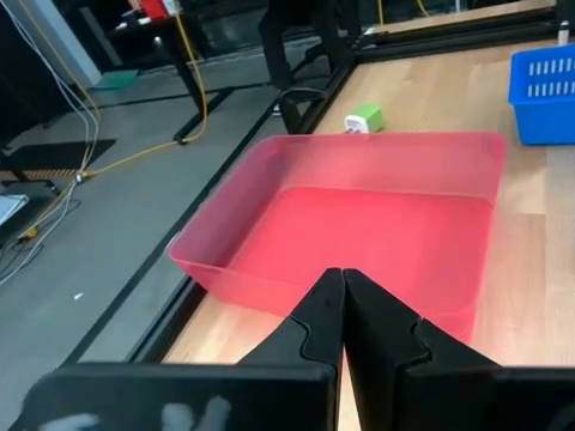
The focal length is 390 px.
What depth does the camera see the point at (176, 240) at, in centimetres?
About 35.0 centimetres.

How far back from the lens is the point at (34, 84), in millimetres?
About 3785 millimetres.

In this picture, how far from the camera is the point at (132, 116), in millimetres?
About 3463 millimetres.

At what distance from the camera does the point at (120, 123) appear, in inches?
About 135.1 inches.

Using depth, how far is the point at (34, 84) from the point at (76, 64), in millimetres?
About 443 millimetres.

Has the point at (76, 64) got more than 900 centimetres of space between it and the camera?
No.

